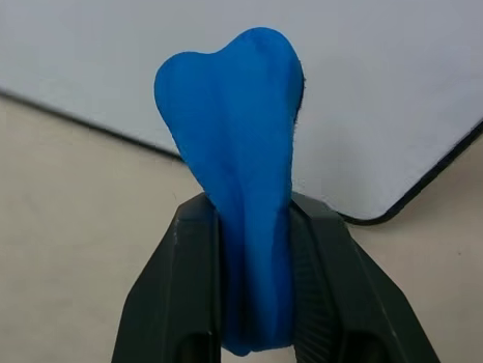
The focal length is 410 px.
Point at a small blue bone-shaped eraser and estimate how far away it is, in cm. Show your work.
Pixel: (227, 102)
Endpoints: (219, 51), (293, 318)
Apparent size = sqrt((293 - 219)**2 + (318 - 51)**2) = 277 px
Physical size ~ 5.9 cm
Depth = focal length * physical size / apparent size = 410 * 5.9 / 277 = 8.7 cm
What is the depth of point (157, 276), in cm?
6.6
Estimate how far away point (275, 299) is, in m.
0.076
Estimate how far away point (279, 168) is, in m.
0.080
